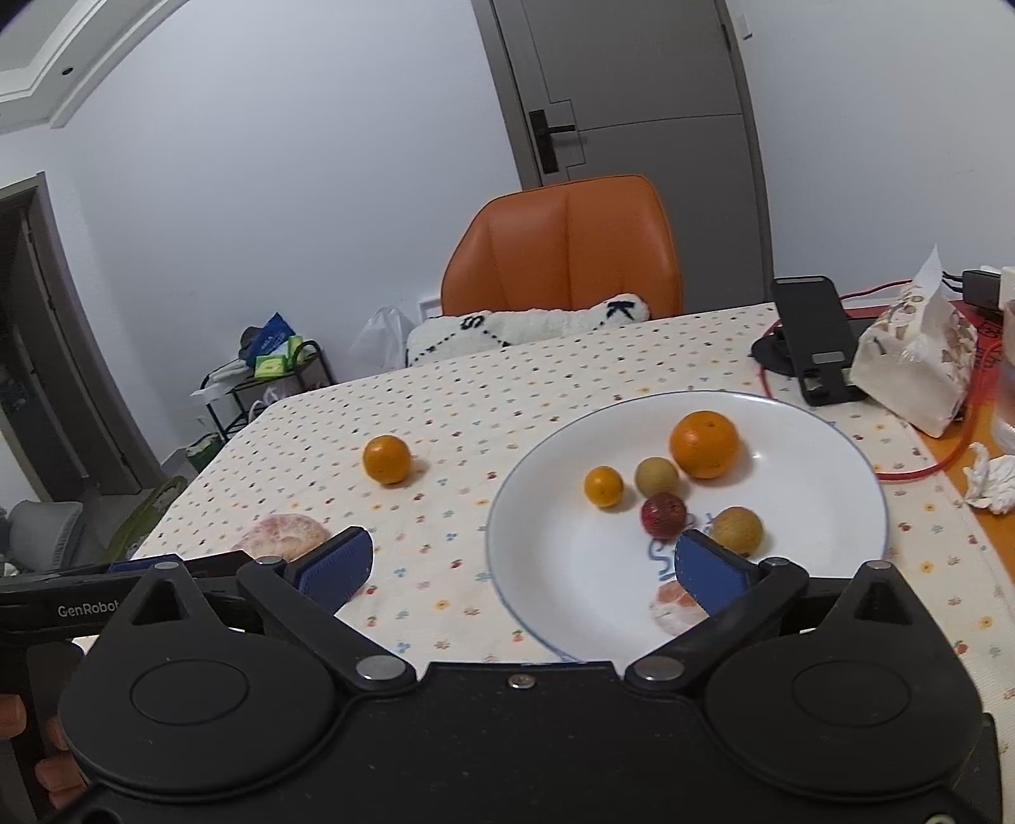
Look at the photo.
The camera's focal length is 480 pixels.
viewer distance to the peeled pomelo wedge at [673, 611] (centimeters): 19
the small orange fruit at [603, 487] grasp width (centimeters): 2
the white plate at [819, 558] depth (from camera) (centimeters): 19
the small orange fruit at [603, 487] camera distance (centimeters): 27
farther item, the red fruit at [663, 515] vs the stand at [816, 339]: stand
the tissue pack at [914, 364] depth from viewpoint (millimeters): 239
